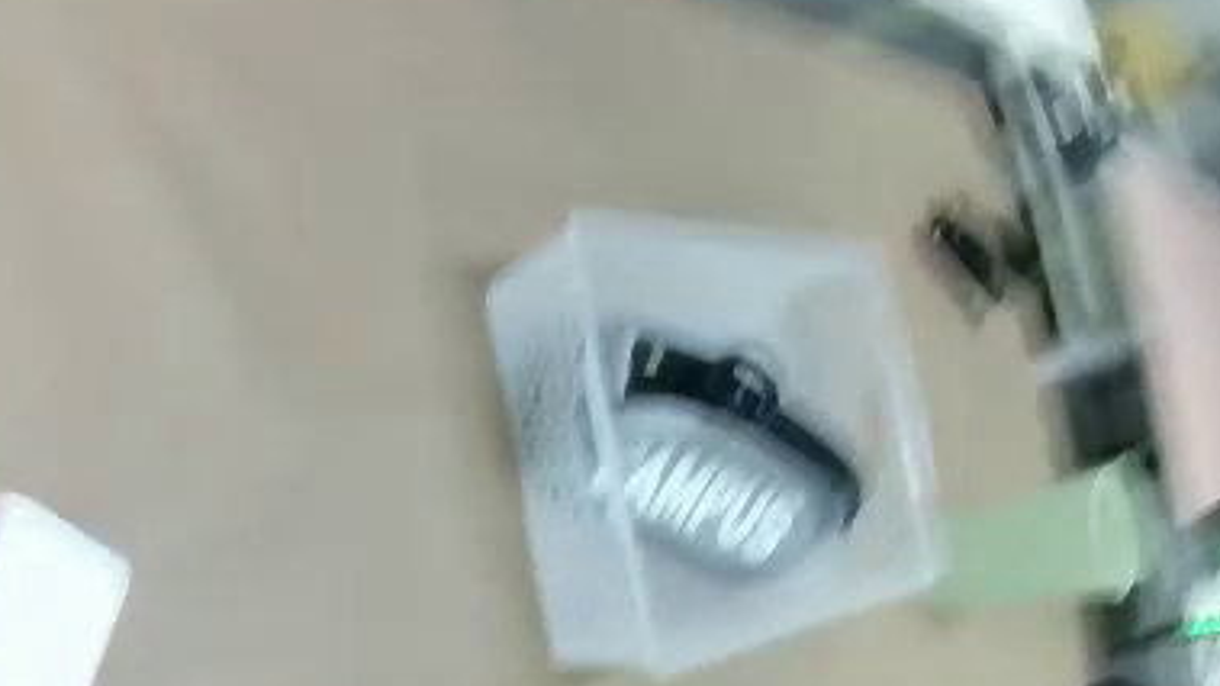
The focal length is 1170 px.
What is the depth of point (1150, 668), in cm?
171.5
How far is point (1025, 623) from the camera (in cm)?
97.0
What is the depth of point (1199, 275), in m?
1.901
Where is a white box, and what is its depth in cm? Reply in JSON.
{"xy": [790, 304], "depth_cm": 73.6}
